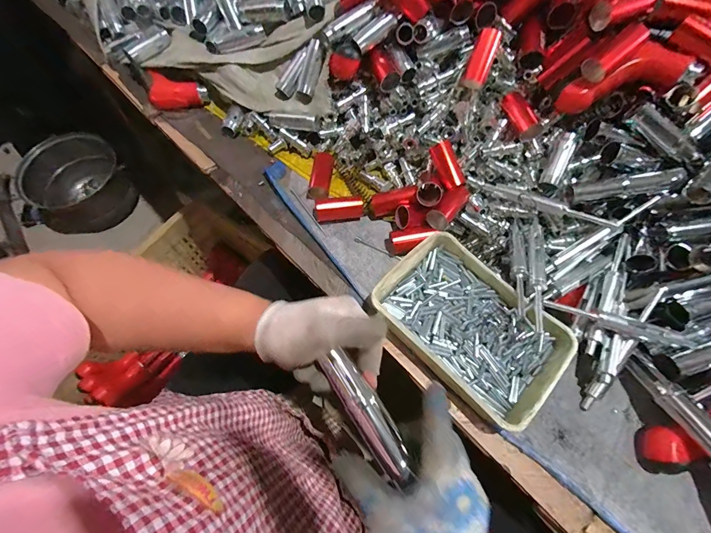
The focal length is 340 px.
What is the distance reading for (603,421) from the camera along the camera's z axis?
37.5cm

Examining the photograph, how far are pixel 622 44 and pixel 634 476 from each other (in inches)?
18.60

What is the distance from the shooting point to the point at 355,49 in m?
0.453

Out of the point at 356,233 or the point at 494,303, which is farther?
the point at 356,233

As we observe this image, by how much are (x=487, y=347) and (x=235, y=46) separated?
1.742ft

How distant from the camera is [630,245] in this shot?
42.1 centimetres

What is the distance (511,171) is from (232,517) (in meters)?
0.475

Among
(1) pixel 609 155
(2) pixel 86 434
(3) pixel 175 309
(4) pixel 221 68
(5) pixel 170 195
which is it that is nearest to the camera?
(2) pixel 86 434

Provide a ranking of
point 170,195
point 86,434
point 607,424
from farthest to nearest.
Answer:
point 170,195, point 607,424, point 86,434

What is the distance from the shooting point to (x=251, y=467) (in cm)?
29.2

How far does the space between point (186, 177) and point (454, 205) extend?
1.002 meters

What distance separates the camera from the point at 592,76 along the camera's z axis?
39.7 centimetres

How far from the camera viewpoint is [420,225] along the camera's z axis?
439mm

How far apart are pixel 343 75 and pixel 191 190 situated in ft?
2.827

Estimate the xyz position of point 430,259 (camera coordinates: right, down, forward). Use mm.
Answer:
(94, -9, 431)

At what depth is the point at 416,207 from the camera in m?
0.443

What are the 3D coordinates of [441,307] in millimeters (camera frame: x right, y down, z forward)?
(102, 49, 402)

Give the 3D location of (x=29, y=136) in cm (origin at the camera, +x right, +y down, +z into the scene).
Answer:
(-116.6, -46.7, 122.2)

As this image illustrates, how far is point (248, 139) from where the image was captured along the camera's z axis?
51.7 centimetres

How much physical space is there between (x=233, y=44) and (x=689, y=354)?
2.254 feet

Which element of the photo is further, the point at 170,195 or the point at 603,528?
the point at 170,195

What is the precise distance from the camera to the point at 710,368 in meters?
0.358

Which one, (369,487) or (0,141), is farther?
(0,141)
